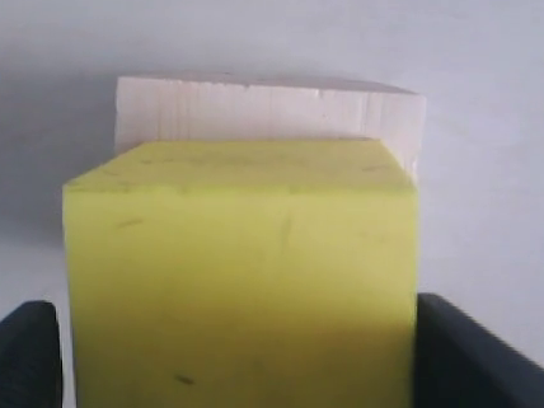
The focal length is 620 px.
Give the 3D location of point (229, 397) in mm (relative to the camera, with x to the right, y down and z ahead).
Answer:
(-7, 31, 104)

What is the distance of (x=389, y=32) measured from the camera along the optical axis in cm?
23.2

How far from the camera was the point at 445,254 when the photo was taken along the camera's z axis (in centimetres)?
24.8

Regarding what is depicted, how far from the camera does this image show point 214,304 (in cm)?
10.1

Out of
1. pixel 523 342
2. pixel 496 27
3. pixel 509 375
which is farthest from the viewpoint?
pixel 523 342

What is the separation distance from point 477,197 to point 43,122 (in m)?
0.172

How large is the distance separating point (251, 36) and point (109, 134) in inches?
2.71

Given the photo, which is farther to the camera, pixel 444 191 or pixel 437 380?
pixel 444 191

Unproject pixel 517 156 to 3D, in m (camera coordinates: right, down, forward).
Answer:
(0.090, -0.018, 0.238)

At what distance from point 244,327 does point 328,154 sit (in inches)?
1.91

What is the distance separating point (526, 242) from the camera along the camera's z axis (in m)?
0.245

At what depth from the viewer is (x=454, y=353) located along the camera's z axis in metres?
0.096

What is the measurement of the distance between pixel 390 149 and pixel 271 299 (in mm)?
74

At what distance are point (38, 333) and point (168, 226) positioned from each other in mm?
26

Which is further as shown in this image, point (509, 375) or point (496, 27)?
point (496, 27)

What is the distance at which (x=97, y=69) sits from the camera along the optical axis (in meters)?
0.243

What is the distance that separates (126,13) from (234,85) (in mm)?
100

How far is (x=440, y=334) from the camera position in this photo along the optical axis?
102 mm

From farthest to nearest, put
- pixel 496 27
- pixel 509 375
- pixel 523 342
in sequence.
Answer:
pixel 523 342 → pixel 496 27 → pixel 509 375

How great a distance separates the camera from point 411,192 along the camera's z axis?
99mm

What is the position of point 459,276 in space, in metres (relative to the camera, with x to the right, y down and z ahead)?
(0.071, 0.027, 0.250)

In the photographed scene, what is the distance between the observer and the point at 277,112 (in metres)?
0.161

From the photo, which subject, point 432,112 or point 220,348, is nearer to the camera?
point 220,348
